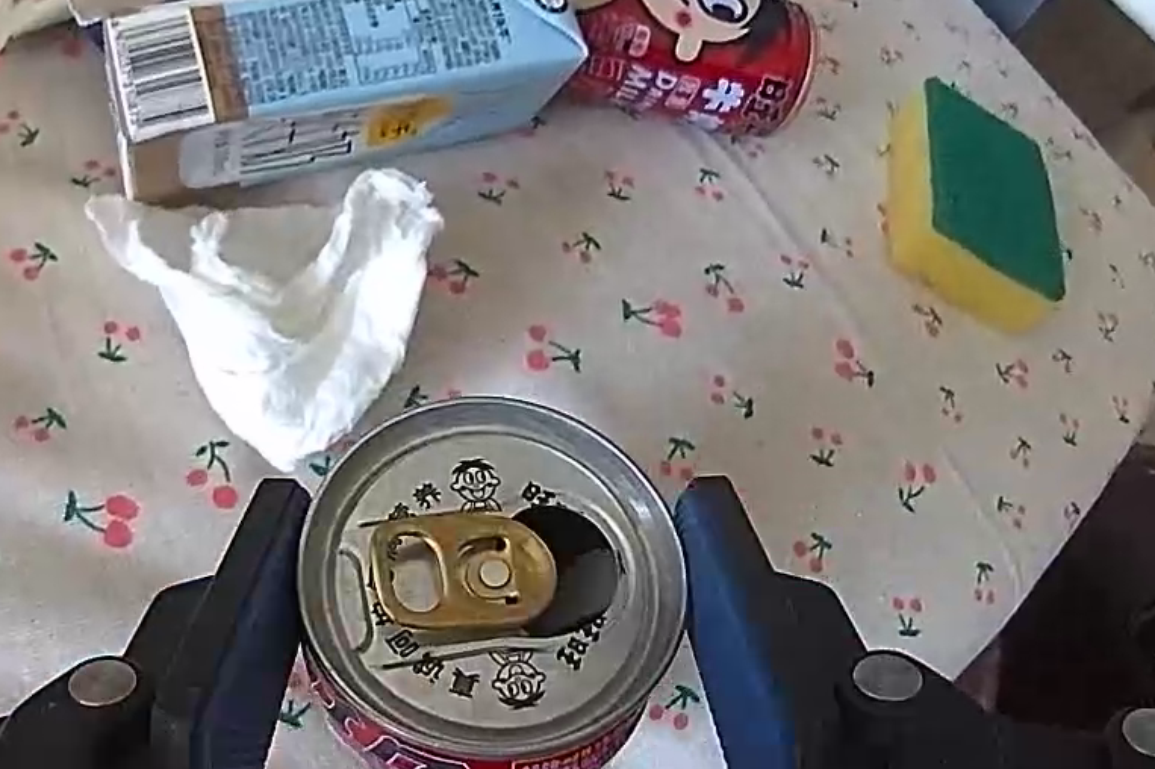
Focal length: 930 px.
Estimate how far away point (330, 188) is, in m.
0.249
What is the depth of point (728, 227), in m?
0.283
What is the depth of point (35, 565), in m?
0.178
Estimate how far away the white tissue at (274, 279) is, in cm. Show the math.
Actual span ≈ 6.5 cm
Opposite edges: (184, 339), (422, 183)
Apparent span = sqrt((422 - 184)^2 + (339 - 183)^2) = 285 px
Depth = focal length * actual span / apparent span = 930 * 6.5 / 285 = 21.2 cm
